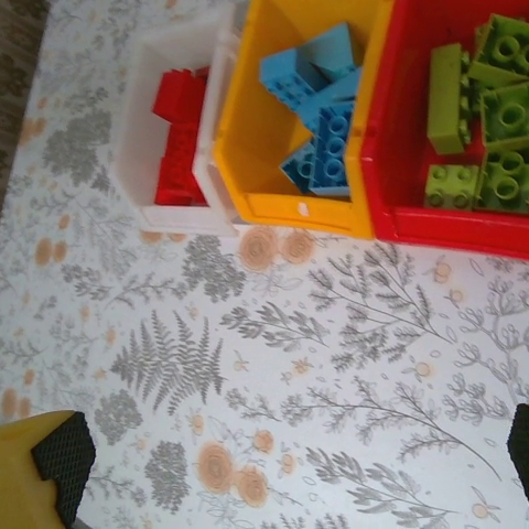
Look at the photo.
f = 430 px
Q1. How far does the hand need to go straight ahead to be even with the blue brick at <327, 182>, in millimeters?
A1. 236 mm

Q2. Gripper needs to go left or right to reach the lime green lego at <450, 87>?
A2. right

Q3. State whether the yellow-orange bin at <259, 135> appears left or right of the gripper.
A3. left

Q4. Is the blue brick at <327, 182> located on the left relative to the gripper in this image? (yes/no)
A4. no

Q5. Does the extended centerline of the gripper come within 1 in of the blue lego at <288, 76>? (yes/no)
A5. no

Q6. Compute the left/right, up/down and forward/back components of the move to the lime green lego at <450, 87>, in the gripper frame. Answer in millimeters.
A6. 101 mm right, 58 mm up and 229 mm forward

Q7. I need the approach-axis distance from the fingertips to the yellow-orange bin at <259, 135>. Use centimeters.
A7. 28.3 cm

